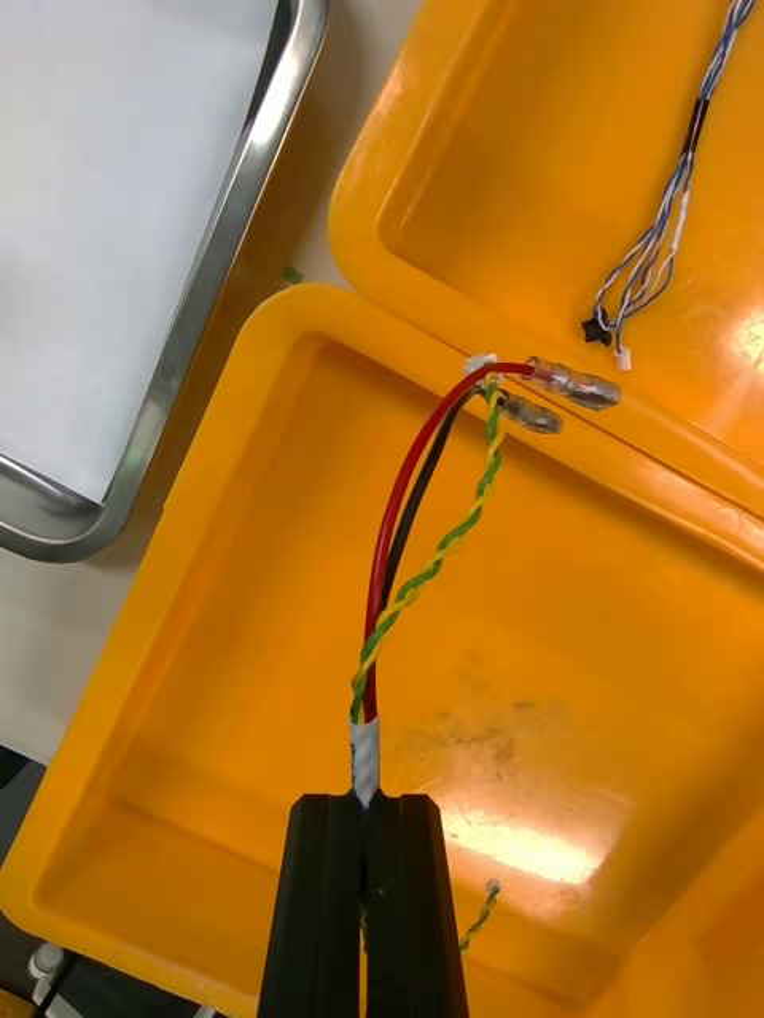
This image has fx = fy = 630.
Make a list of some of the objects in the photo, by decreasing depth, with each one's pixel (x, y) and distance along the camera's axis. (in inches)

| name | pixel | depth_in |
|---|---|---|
| orange plastic tray | [578, 695] | 12.0 |
| metal tray | [40, 519] | 10.5 |
| blue white wire harness | [647, 271] | 9.7 |
| orange plastic tray | [510, 156] | 9.4 |
| white paper sheet | [121, 121] | 9.4 |

